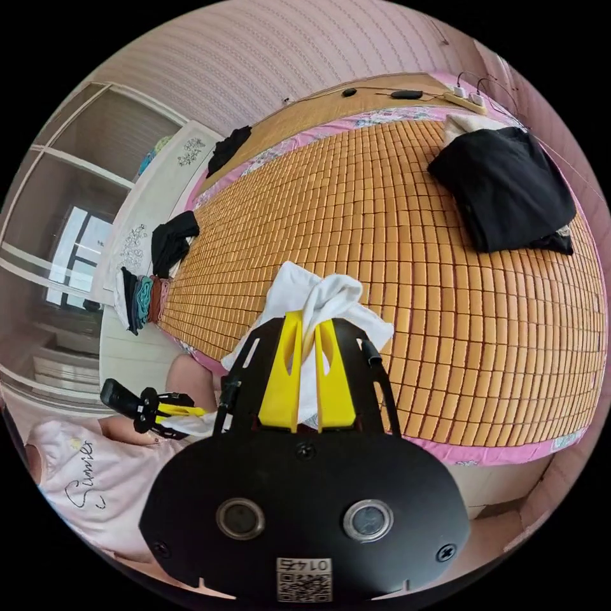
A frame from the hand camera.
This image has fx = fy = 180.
From this vantage point, how far off is point (374, 406)?
A) 3.9 cm
B) 2.5 cm
C) 6.1 cm
D) 1.6 cm
C
Now find how far point (174, 216) is from point (165, 224).
A) 54.9 cm
B) 33.3 cm
C) 90.5 cm
A
Kindly provide the distance between point (149, 238) and point (374, 406).
A) 73.4 cm
B) 349.3 cm
C) 160.1 cm
C
From point (172, 196), how far is point (240, 287)?
A) 218.2 cm
B) 133.7 cm
B
depth of point (205, 307) relative to point (240, 287), how much more
A) 8.4 cm
B) 1.8 cm
C) 5.0 cm
D) 3.0 cm
A
